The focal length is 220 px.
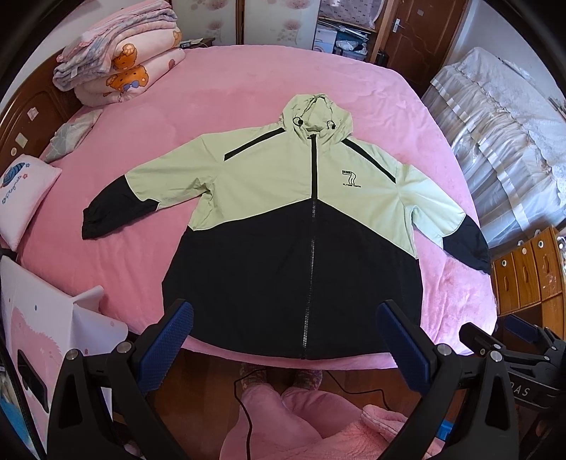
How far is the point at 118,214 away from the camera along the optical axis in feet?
1.50

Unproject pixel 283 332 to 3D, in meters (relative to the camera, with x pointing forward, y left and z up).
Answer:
(0.383, -0.005, -0.171)

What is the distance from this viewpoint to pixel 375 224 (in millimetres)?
493

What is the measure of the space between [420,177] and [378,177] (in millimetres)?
150

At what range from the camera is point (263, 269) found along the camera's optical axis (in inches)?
16.91

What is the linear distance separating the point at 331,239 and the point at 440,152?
2.237 feet

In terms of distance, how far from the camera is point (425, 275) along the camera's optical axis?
45.9 centimetres

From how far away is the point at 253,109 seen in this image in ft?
2.23

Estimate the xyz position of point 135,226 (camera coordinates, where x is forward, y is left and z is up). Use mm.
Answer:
(455, 360, 35)

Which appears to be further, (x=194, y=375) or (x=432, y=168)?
(x=194, y=375)

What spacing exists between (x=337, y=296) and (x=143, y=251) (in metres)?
0.44

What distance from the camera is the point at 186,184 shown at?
489mm

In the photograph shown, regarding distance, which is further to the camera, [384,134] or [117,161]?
[384,134]

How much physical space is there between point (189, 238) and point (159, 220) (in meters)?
0.10

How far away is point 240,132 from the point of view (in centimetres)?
60.0

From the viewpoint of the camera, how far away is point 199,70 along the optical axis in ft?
2.82

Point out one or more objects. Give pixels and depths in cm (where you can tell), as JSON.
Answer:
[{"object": "dark wooden headboard", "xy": [32, 117]}, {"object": "jacket", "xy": [294, 226], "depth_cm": 47.4}, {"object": "pink plush bedspread", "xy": [248, 81], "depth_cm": 78.8}]

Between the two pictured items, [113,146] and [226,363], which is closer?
[113,146]
